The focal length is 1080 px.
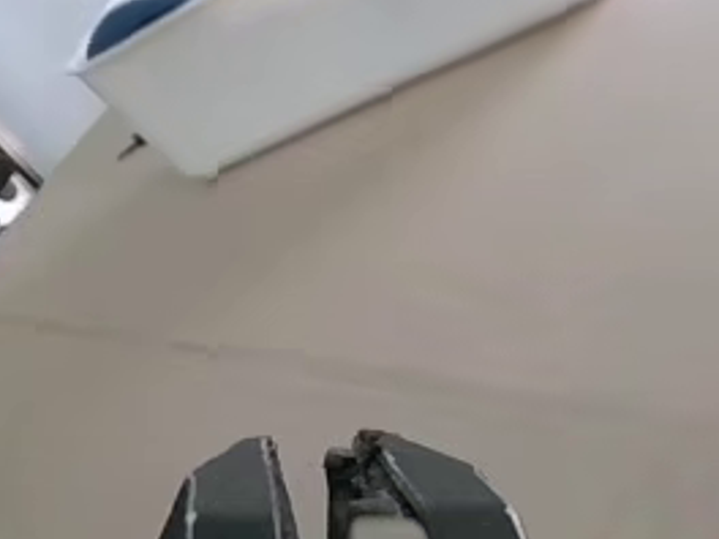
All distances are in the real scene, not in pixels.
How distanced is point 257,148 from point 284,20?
0.260ft

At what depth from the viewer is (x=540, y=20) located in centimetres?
47.4

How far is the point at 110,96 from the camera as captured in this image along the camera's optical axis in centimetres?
54.5

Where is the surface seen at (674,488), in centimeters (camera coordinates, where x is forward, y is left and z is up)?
(26.5, -7.4, -5.3)

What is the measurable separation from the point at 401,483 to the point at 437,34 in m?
0.412

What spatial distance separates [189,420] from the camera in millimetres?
421

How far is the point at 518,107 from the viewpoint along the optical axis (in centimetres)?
44.7

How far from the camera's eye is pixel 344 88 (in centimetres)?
50.7

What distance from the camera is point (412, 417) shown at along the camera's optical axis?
0.342m

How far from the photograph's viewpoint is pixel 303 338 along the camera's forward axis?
0.417m

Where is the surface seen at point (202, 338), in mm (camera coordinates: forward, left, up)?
(465, 68, -30)

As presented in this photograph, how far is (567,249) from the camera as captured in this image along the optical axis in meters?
0.362

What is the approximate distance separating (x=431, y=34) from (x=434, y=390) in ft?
0.622

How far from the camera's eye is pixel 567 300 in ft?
1.122

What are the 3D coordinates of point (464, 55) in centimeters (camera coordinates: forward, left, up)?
(48.9, -4.4, 9.1)

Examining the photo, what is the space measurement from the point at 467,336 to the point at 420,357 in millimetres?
17

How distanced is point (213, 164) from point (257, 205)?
4.6 centimetres
